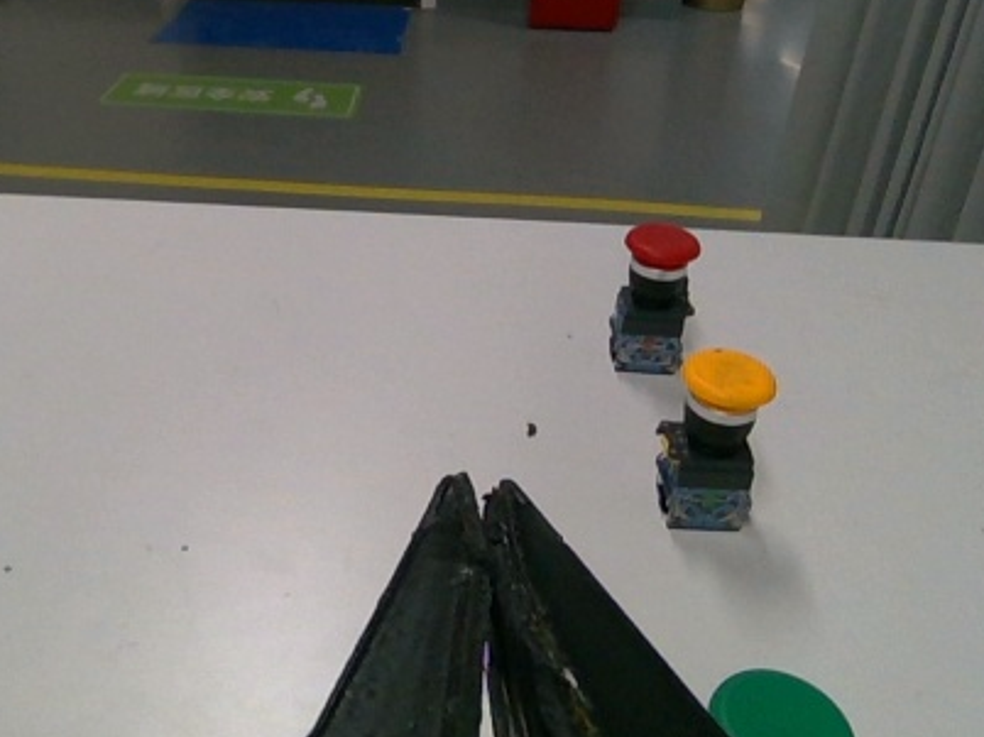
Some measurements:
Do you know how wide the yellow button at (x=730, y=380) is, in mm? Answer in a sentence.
A gripper closing on the yellow button at (x=730, y=380) needs an opening of about 35 mm.

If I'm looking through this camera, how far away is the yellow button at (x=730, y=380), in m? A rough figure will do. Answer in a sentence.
The depth of the yellow button at (x=730, y=380) is 0.39 m.

